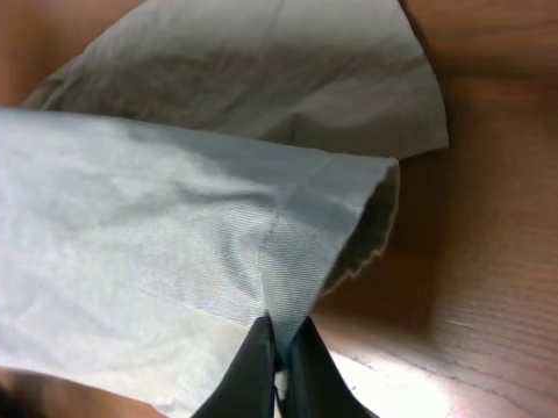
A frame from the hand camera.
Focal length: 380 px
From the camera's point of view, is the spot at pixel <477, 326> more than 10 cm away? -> Yes
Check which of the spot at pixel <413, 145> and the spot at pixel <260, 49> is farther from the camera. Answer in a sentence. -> Measured from the camera, the farther of the spot at pixel <413, 145> and the spot at pixel <260, 49> is the spot at pixel <260, 49>.
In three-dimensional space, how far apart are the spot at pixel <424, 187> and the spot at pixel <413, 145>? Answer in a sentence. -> The straight-line distance between the spot at pixel <424, 187> and the spot at pixel <413, 145> is 2.9 cm.
